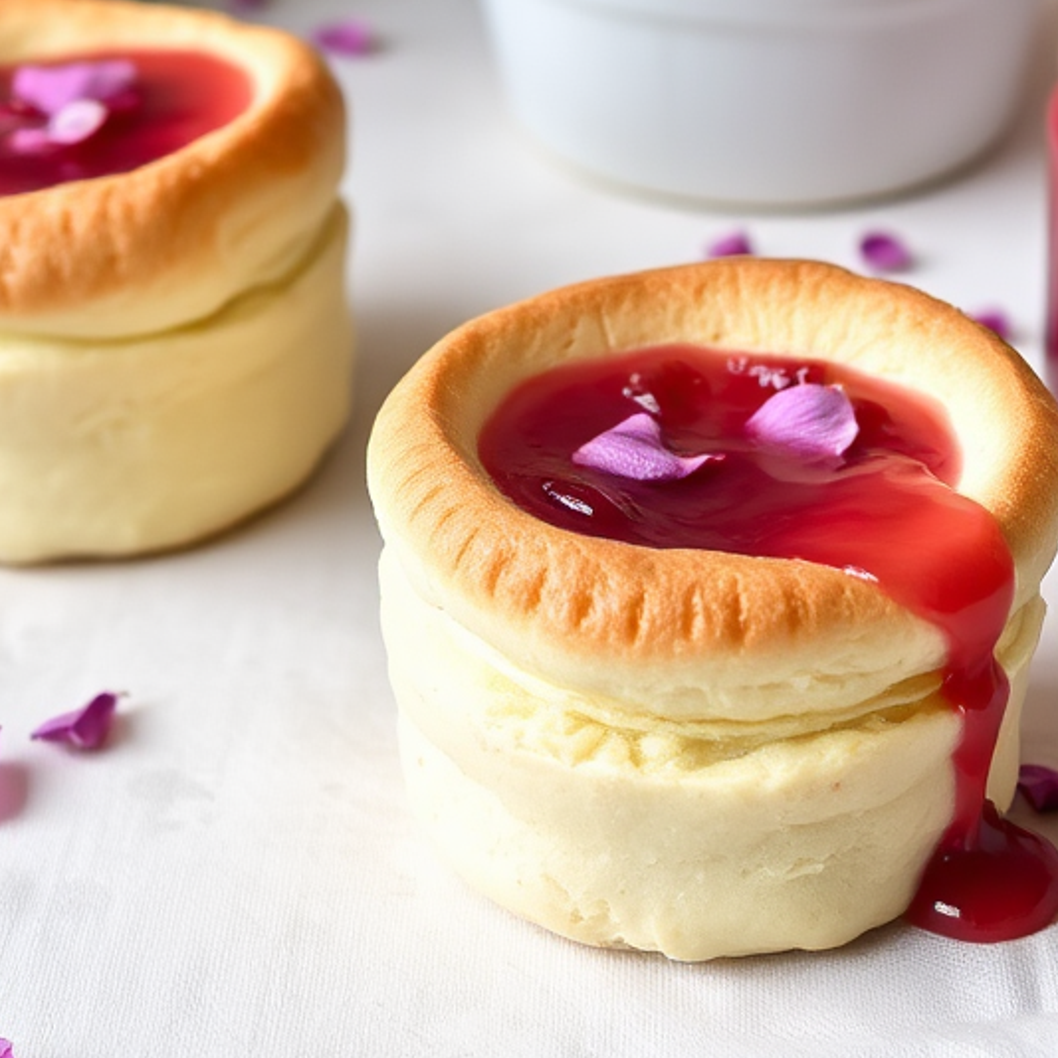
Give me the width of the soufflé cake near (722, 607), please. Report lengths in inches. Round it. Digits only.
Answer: 3
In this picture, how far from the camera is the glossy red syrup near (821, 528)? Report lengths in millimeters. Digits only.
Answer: 396
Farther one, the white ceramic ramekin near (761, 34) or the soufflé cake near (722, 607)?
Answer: white ceramic ramekin
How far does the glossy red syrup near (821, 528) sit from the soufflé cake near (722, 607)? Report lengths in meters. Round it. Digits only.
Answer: 0.02
